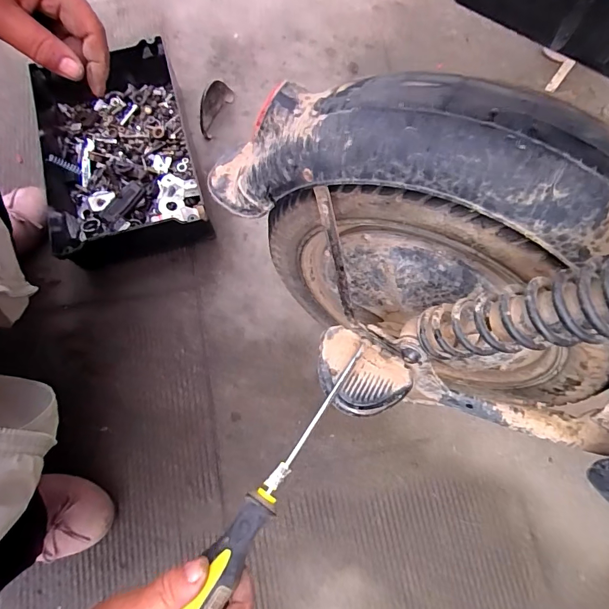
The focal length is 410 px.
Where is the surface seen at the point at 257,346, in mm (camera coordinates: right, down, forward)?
(-70, 62, 600)

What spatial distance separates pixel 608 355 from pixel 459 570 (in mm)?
372

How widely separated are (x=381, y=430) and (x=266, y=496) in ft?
0.985

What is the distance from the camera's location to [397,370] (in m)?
0.373

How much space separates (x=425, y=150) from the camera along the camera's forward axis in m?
0.241

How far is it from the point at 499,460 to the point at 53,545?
0.585 metres

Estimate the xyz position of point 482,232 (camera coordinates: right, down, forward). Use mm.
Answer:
(119, -48, 272)

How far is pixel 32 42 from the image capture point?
0.279 metres

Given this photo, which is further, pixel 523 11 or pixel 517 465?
pixel 517 465

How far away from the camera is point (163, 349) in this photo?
1.943 ft

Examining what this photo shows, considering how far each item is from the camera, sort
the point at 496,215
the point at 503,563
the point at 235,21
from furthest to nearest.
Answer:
the point at 235,21, the point at 503,563, the point at 496,215

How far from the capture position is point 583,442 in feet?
1.182

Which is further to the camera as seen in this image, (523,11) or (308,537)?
(308,537)

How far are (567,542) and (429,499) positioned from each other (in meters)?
0.183

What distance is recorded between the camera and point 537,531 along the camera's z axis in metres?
0.535

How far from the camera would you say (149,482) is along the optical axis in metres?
0.548

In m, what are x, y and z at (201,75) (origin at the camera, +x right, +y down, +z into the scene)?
(-0.183, -0.405, 0.717)

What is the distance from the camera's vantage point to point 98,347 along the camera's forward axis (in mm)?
594

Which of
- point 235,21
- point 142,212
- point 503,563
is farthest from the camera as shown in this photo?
point 235,21

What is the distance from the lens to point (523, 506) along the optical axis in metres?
0.542

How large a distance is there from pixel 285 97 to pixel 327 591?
0.563 m

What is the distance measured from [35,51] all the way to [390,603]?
67.2 cm

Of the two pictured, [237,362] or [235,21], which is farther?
[235,21]
